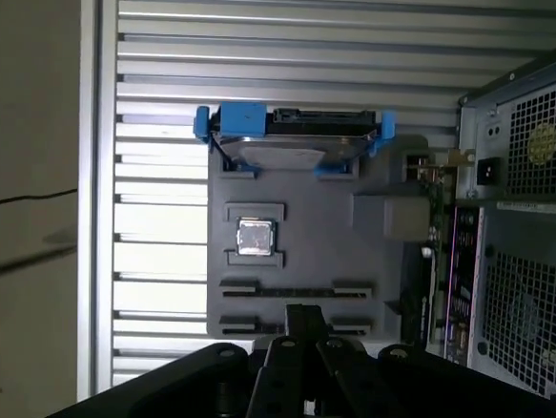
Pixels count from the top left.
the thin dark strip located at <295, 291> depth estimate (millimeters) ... 368
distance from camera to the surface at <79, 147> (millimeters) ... 369
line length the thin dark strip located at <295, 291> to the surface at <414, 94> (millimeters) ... 229
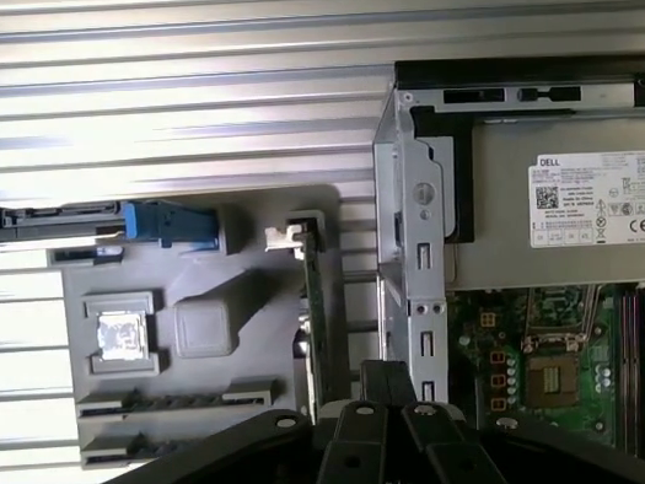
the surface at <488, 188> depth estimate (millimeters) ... 218
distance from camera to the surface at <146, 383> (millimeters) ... 382
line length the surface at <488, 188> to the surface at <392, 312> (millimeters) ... 92
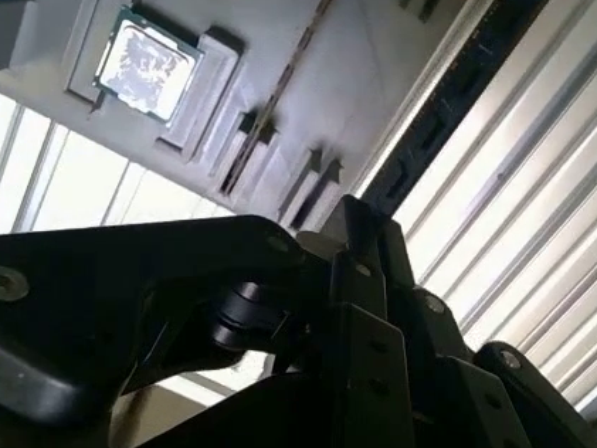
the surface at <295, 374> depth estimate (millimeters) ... 88
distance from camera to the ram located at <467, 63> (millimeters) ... 137
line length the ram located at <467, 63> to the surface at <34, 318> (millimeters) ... 111
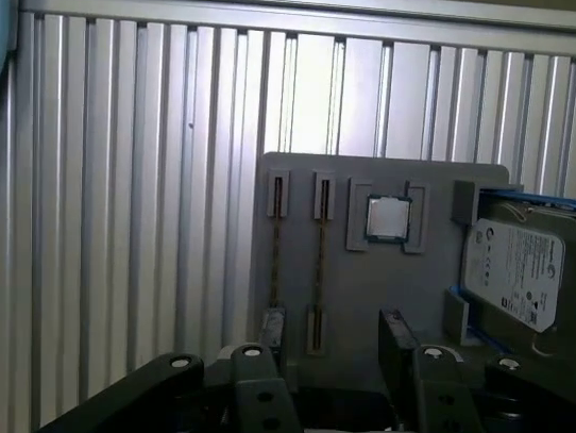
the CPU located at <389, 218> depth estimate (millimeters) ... 329
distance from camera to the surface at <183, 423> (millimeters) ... 104
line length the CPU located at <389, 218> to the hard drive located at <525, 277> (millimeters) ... 106
